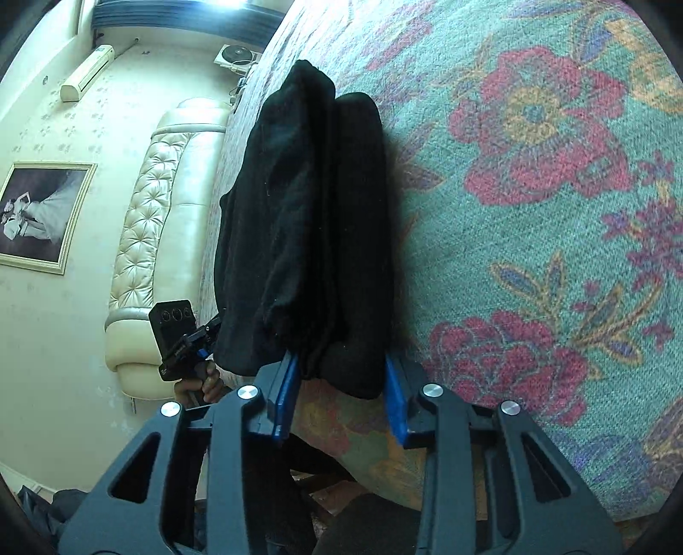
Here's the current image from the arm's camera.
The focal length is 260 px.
| the surface at column 226, row 96 depth estimate | 1.828 metres. |
| relative depth the surface at column 377, row 159 wrt the surface at column 455, row 147 | 0.022 metres. |
| the surface at column 405, row 84 camera range | 0.114 metres. |
| the surface at column 345, row 408 depth | 0.133 metres. |
| the surface at column 507, row 227 camera depth | 0.072 metres. |
